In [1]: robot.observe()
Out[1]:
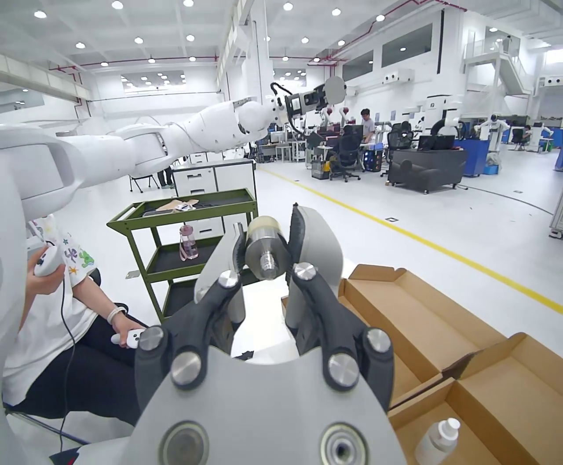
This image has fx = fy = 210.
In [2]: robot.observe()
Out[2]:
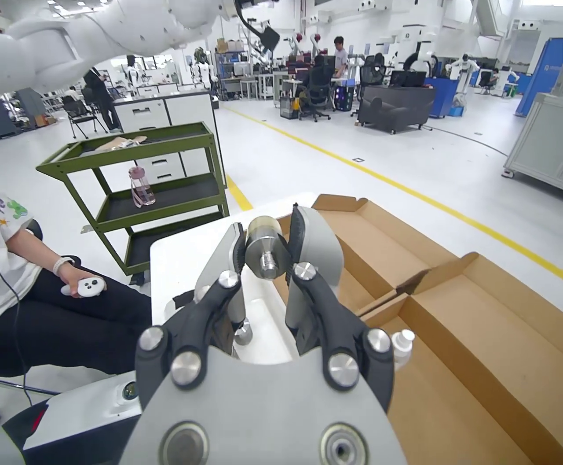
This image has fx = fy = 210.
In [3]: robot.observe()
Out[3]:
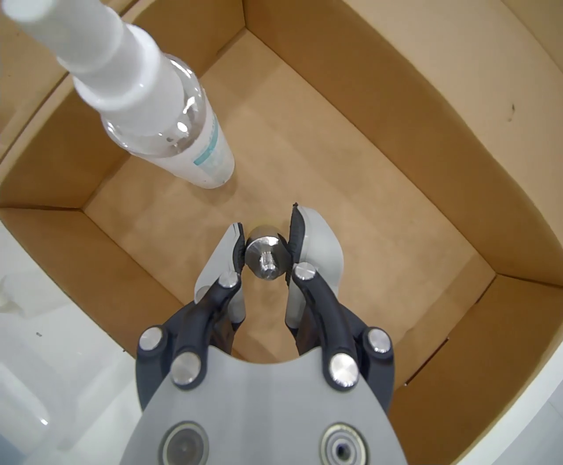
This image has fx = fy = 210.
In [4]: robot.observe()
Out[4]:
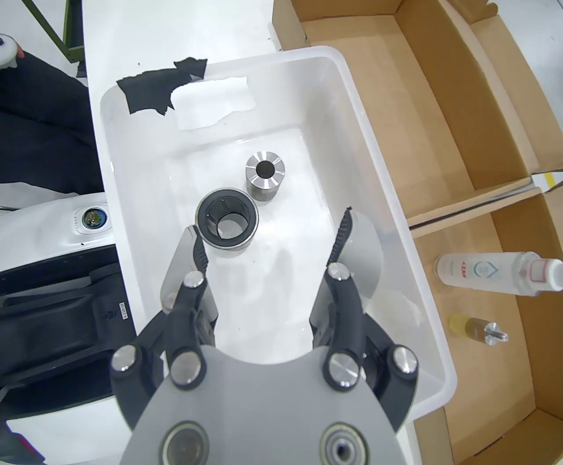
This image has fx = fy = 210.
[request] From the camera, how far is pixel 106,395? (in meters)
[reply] 0.40
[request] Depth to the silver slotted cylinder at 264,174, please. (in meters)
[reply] 0.20
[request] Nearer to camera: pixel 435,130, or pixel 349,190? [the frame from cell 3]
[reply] pixel 435,130
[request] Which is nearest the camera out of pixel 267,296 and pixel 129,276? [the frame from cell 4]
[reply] pixel 129,276
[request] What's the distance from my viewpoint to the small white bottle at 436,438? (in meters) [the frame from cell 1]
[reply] 0.25
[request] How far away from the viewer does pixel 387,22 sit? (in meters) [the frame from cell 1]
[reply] 4.85
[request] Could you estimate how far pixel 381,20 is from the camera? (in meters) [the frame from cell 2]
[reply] 4.56
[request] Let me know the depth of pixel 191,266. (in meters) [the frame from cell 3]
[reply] 0.17
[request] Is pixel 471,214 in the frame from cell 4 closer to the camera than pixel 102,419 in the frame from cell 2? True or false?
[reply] True
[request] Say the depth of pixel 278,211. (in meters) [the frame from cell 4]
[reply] 0.25
